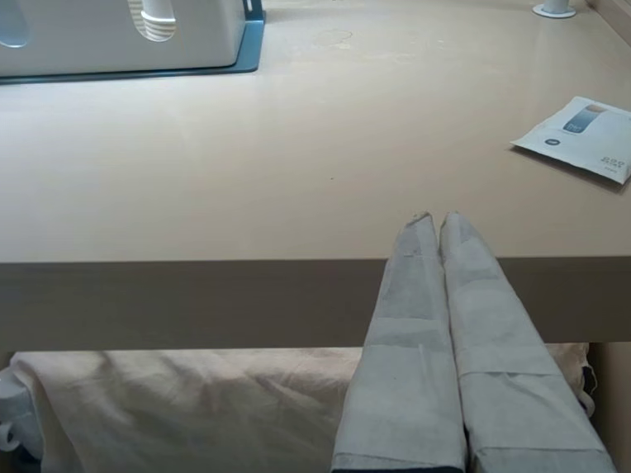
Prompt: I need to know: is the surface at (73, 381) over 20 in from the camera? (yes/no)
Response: Yes

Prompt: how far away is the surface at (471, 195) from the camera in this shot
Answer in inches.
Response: Maybe 15.9 in.

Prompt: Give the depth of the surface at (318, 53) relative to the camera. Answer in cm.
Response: Approximately 63.8 cm.

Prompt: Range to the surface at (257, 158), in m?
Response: About 0.468 m.

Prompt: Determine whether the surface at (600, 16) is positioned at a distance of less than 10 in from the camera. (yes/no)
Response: No

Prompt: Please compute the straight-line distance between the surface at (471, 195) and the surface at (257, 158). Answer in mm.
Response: About 180 mm apart.

